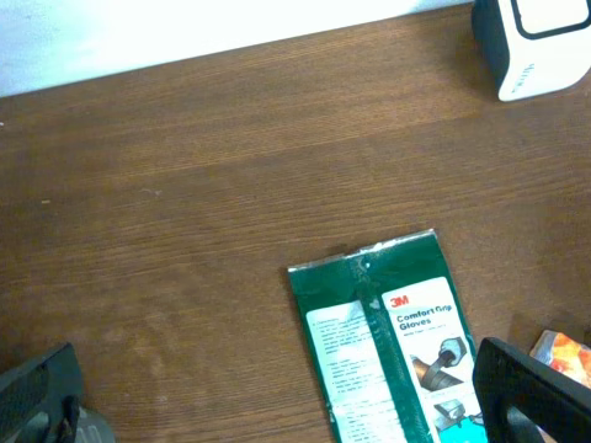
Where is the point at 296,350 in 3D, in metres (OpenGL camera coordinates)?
(0.000, -0.116, -0.362)

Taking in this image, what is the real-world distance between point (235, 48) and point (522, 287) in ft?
1.315

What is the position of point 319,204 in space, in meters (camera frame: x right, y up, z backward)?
(0.024, 0.017, -0.406)

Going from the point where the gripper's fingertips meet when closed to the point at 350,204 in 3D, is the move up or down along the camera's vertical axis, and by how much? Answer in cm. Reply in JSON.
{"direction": "up", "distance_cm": 5.1}

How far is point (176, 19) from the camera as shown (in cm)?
42.6

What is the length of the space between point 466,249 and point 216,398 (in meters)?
0.268

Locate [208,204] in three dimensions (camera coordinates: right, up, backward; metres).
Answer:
(-0.091, 0.017, -0.413)

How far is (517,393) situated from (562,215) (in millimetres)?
375

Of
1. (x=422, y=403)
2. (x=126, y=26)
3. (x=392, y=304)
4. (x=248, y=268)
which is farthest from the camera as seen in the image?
(x=126, y=26)

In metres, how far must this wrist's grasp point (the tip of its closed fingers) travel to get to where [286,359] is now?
0.280

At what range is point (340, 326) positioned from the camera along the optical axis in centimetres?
35.2

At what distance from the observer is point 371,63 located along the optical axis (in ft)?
1.505

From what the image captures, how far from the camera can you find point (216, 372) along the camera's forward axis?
0.359m

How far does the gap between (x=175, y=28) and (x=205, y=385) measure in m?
0.375

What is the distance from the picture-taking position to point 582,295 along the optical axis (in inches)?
14.32

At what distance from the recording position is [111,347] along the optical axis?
0.371 meters

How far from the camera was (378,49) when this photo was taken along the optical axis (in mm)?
464

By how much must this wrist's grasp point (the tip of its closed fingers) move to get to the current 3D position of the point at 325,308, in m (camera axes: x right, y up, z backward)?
(0.032, -0.044, -0.267)

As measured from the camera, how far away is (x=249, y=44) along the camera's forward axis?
1.566ft

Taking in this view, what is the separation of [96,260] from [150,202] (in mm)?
80

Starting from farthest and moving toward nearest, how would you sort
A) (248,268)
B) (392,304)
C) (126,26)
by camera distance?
(126,26) > (248,268) > (392,304)

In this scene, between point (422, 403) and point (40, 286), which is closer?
point (422, 403)

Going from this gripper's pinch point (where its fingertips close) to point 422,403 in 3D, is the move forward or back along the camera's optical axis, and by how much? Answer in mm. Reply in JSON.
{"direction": "forward", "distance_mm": 229}

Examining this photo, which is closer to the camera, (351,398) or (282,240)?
(351,398)

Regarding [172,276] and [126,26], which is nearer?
[172,276]

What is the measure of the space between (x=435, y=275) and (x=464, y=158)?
131mm

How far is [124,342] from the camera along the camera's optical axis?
0.372 m
